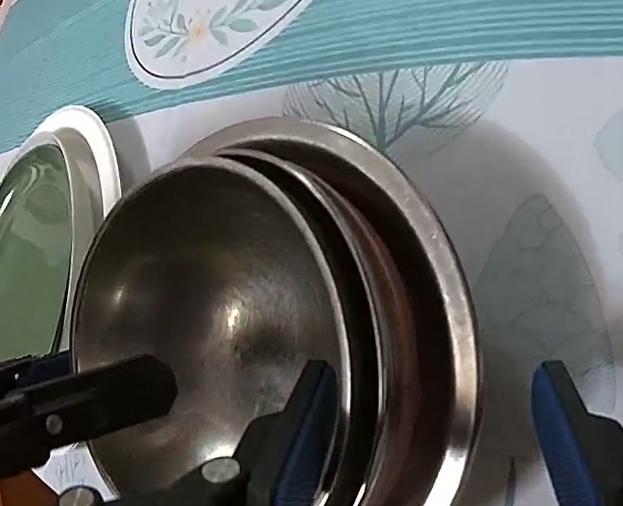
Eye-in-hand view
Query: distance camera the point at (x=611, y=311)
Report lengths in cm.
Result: 13.5 cm
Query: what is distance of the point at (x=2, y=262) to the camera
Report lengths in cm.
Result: 34.0 cm
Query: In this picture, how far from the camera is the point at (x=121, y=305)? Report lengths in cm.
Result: 16.9 cm
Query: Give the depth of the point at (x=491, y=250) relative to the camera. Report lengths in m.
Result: 0.161 m
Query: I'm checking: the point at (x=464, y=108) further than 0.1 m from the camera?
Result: yes
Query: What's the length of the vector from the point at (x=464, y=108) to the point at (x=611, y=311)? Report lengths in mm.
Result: 90 mm
